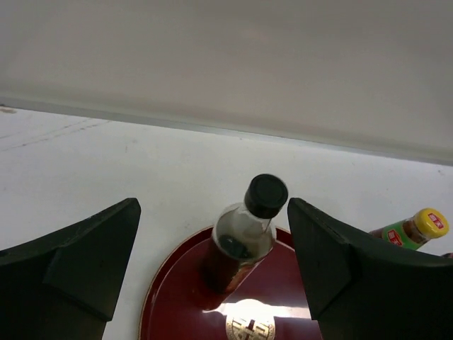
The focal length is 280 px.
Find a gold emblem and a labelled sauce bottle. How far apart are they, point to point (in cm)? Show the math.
Gold emblem: pixel (250, 321), depth ≈ 38.6 cm
Labelled sauce bottle: pixel (243, 237), depth ≈ 26.1 cm
Gap in the image plane ≈ 15.0 cm
Depth gap = 38.6 - 26.1 = 12.5 cm
Distance = √(gap in the image plane² + depth gap²) = √(15.0² + 12.5²) = 19.5 cm
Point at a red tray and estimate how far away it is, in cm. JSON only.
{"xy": [267, 308], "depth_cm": 40.0}
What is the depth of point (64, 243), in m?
0.085
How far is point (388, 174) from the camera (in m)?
0.594
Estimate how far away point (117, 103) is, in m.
0.566
